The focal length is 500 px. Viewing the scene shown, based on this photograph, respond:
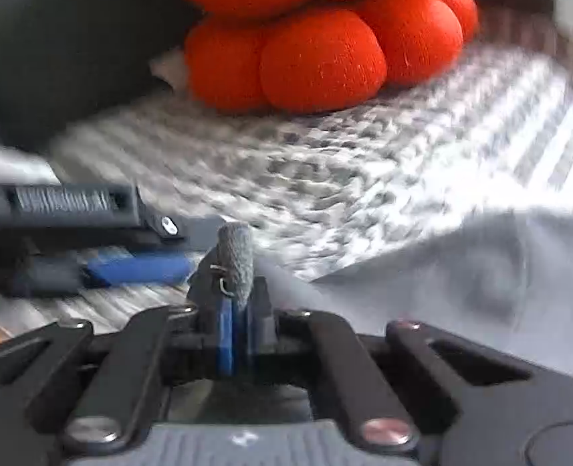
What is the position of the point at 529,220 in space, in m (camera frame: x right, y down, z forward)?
(0.141, -0.003, 0.264)

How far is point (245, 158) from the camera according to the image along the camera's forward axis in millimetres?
457

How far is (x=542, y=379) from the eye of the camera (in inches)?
2.80

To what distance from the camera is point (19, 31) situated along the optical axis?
22.67 inches

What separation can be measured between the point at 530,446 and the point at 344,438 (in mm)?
26

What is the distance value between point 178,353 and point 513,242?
8.57 inches

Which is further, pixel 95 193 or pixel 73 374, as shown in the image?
pixel 95 193

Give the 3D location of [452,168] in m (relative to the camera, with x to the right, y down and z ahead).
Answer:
(0.135, -0.049, 0.386)

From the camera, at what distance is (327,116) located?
19.60 inches

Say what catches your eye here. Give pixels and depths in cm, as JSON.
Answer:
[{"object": "grey garment", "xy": [537, 298], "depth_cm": 22.8}, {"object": "checked quilt", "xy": [370, 158], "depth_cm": 40.7}]

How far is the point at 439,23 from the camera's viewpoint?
48.3 cm

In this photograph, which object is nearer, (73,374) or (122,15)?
(73,374)

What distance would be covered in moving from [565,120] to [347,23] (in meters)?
0.280

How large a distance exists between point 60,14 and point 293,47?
36.4 centimetres

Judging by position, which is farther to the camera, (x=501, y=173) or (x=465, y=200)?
(x=501, y=173)

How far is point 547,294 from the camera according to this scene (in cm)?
22.9

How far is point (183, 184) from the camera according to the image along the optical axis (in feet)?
1.438

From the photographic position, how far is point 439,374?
0.077 meters
